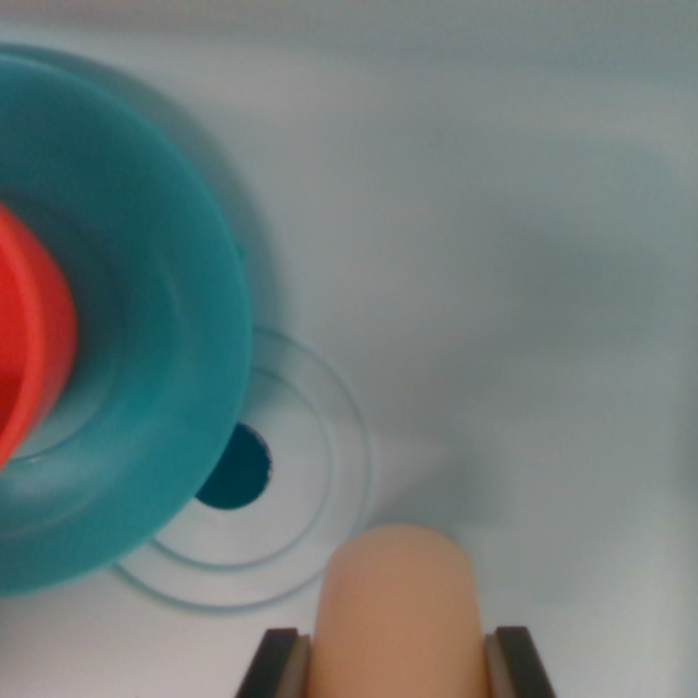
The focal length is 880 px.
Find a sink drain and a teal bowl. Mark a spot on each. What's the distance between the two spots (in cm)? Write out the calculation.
Sink drain: pixel (236, 471), depth ≈ 17.9 cm
Teal bowl: pixel (149, 364), depth ≈ 16.6 cm
Offset in the image plane ≈ 2.6 cm
Depth offset = 17.9 − 16.6 = 1.3 cm
Total distance = √(offset in the image plane² + depth offset²) = √(2.6² + 1.3²) = 2.9 cm
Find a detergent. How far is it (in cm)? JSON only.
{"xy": [397, 604], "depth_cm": 14.0}
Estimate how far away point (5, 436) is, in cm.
12.9
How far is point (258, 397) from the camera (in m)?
0.178
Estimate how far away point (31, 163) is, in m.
0.161
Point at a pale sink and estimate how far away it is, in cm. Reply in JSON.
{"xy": [570, 262], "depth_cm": 17.9}
